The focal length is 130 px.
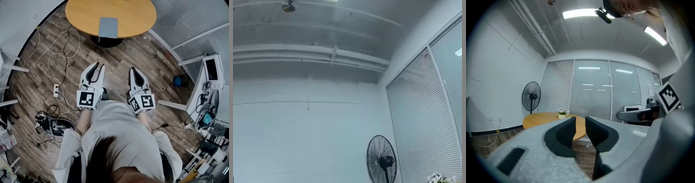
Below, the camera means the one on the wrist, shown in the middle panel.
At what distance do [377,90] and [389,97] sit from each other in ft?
1.464

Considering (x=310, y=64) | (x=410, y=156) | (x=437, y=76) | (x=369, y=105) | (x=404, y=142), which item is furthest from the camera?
(x=310, y=64)

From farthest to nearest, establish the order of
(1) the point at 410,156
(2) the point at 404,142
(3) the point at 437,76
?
(2) the point at 404,142, (1) the point at 410,156, (3) the point at 437,76

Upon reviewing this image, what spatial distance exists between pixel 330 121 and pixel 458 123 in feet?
5.762

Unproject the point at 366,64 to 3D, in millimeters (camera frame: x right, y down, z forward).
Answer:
(320, -476, 2384)

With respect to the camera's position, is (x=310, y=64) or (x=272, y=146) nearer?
(x=272, y=146)

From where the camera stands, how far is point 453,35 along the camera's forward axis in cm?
114.4

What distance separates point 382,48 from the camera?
268.6cm

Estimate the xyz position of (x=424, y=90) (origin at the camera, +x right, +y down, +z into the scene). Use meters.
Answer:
(0.939, -0.059, 1.461)

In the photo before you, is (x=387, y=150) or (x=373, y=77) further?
(x=373, y=77)

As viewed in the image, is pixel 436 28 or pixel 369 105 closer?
pixel 436 28

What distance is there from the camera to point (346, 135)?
1.961 metres

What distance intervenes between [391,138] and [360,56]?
1456 mm

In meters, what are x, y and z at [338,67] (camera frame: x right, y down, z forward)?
(-0.187, -0.469, 2.706)

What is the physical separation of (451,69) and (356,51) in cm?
199.9

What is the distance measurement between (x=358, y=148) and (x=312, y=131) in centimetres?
75.1

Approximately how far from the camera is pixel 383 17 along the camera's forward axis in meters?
1.955

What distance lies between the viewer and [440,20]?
4.422ft

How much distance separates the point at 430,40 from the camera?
57.35 inches

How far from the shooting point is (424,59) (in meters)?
1.551

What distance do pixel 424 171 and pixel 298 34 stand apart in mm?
3215

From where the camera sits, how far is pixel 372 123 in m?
2.159

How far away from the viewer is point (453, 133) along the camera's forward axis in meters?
0.940
